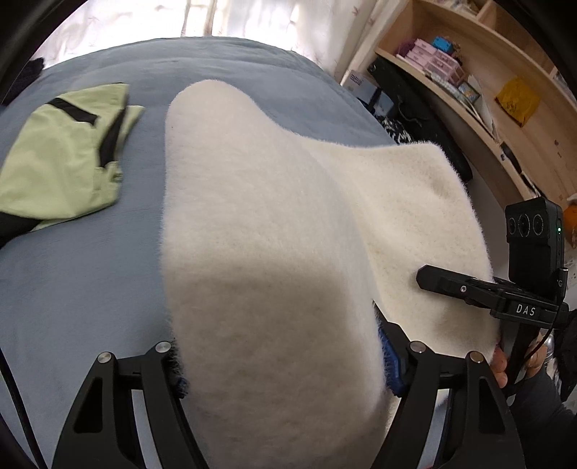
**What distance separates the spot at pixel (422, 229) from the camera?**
roughly 13.6 cm

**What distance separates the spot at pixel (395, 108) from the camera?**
roughly 77.2 cm

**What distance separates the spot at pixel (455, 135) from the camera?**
roughly 68.9 cm

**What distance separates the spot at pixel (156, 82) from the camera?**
roughly 32.6 cm

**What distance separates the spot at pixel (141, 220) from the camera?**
roughly 21.5 cm

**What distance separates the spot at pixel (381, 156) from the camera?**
roughly 16.1 cm

